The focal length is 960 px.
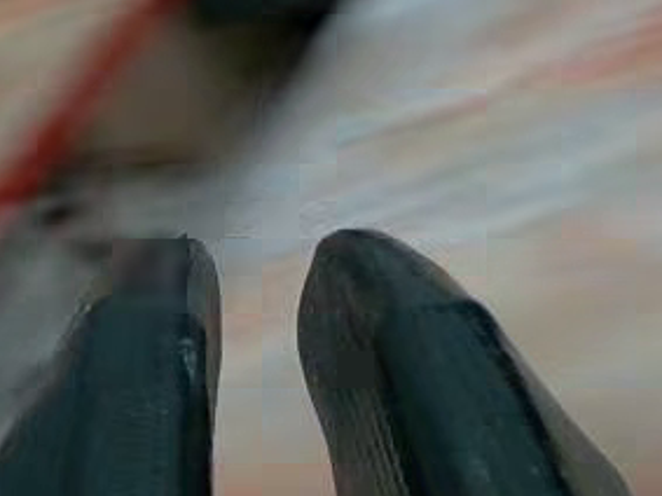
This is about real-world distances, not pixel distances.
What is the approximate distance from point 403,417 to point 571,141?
0.637 ft

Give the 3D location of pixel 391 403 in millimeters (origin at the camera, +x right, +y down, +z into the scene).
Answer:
(4, 11, 71)

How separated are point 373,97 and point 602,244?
10.4 cm

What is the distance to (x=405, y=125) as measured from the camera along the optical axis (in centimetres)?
28.1

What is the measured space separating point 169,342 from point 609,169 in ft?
0.61

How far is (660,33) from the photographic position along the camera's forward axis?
0.28 meters

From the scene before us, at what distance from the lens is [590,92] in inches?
10.45

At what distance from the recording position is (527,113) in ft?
0.88

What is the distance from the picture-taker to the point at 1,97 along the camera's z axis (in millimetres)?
434

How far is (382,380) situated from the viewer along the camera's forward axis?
0.242 feet

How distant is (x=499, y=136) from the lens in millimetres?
263

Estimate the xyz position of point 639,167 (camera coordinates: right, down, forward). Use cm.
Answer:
(7.3, -2.0, 23.6)

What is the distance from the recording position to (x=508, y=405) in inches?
2.74

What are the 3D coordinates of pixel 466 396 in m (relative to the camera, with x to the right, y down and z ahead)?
(0.009, 0.011, 0.070)

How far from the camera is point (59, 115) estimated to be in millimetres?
441
